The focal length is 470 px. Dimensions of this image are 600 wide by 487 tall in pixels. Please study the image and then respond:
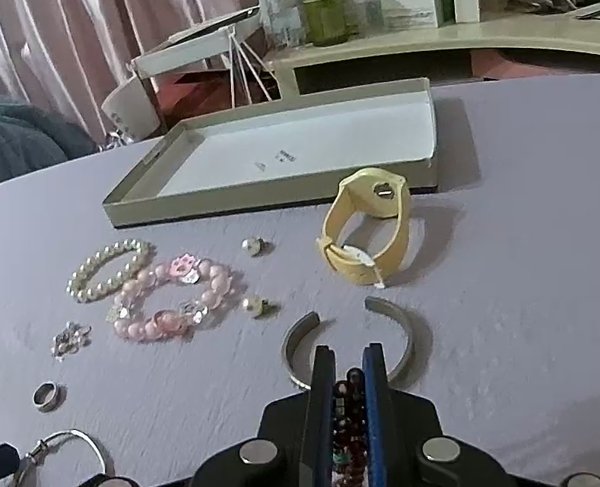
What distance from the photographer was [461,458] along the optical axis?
2.92 inches

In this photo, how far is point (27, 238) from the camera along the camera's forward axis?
1.559 feet

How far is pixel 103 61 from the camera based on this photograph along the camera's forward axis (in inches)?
46.21

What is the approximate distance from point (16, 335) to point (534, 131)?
471 millimetres

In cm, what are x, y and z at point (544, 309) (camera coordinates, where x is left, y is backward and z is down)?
(-12.5, -21.7, 3.5)

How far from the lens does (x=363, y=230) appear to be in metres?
0.32

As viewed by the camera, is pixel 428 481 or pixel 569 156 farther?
pixel 569 156

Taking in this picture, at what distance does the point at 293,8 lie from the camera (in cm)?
80.9

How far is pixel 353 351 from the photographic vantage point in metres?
0.23

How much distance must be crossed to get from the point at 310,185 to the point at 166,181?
0.644 ft

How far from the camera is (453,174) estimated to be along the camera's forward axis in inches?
13.49

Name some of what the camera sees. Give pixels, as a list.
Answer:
- bead necklace [347, 461]

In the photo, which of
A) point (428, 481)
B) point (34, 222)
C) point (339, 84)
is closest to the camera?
point (428, 481)

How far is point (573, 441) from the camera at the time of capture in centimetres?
15.7

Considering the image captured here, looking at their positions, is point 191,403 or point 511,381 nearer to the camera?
point 511,381

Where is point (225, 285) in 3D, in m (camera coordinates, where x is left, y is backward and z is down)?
(0.047, -0.294, 0.026)

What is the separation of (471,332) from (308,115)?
1.136ft

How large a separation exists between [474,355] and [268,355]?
0.11 meters
